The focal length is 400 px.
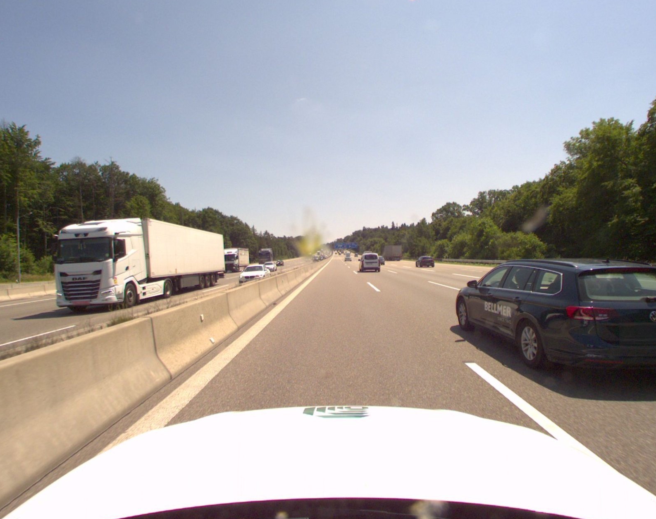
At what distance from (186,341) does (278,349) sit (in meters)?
1.46

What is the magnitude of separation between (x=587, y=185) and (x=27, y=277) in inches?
2922

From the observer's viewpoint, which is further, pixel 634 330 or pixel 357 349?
pixel 357 349

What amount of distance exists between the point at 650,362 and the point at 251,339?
5.86 meters

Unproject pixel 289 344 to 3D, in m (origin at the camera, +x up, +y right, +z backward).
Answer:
(-1.46, -0.67, -7.06)

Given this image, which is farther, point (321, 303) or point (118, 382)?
point (321, 303)

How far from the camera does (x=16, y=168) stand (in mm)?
75731

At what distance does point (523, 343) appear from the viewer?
553cm

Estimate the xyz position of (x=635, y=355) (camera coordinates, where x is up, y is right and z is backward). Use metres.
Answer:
(-0.84, 2.73, -3.56)

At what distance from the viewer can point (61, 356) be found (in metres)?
3.41

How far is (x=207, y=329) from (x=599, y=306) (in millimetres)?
5740

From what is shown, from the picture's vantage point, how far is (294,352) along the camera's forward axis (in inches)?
255

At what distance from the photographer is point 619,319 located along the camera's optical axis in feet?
12.3

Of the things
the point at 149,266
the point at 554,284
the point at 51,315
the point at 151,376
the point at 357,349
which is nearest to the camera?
the point at 151,376

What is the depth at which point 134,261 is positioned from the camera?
18.0 meters

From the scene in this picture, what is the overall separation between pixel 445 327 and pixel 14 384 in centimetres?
733

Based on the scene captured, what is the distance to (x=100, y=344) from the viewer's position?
12.9 ft

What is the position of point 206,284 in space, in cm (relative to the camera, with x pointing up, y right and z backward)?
(-169, -852, -2799)

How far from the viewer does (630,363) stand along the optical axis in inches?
141

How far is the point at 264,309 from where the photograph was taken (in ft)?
38.3

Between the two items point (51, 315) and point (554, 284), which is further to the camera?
point (51, 315)

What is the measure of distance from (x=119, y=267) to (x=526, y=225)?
69.0 meters

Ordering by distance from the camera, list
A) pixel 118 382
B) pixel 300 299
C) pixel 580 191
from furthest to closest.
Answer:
pixel 580 191 → pixel 300 299 → pixel 118 382
